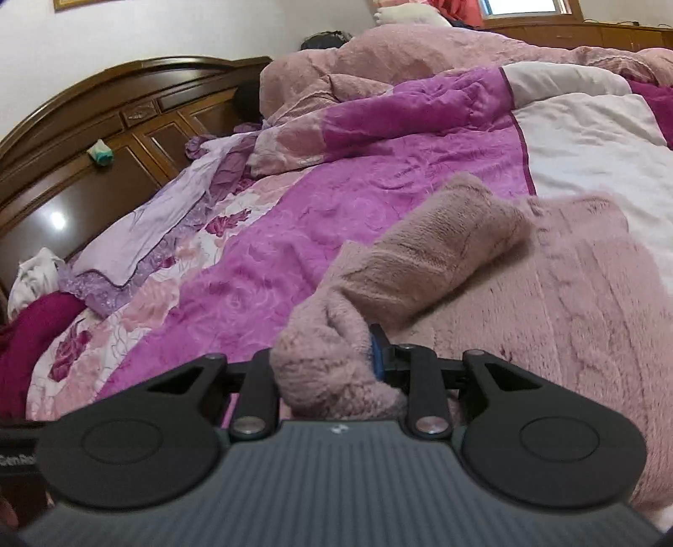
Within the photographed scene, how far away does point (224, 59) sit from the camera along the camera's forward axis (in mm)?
1450

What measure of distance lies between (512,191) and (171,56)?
5.036ft

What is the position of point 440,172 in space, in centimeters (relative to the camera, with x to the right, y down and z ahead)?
(14.1, -12.4, 42.0)

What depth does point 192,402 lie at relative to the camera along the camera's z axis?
0.198 ft

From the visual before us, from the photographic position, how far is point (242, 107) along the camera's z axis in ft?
4.357

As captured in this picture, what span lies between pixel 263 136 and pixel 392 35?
58.7cm

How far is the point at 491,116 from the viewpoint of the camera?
0.503m

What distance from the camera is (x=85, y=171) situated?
75.1cm

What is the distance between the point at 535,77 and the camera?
43.4 centimetres

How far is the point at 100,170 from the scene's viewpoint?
79.6 centimetres

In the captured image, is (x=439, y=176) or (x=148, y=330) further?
(x=439, y=176)

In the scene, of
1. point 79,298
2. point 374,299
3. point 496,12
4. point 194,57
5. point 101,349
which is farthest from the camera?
point 496,12

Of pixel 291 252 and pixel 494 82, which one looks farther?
pixel 494 82

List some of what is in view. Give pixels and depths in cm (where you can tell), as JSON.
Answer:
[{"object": "magenta rose-print bedspread", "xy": [295, 235]}, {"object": "dark wooden headboard", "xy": [104, 138], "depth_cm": 86.0}, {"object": "fluffy dusty-pink garment", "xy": [525, 294]}, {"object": "heaped pink quilt", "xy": [420, 55], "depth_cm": 81.2}]

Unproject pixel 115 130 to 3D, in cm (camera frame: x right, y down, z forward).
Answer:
(-87.5, -50.0, 89.6)

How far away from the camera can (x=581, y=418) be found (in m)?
0.047

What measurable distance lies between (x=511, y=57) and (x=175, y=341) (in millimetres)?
1039

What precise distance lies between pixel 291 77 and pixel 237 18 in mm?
1086
